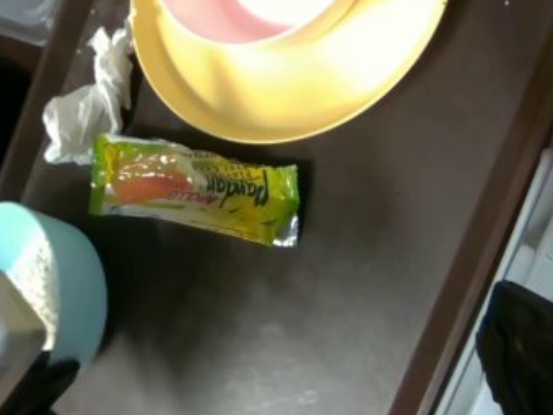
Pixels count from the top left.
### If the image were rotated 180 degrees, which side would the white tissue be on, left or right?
Right.

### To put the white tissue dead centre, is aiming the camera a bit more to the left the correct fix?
Yes.

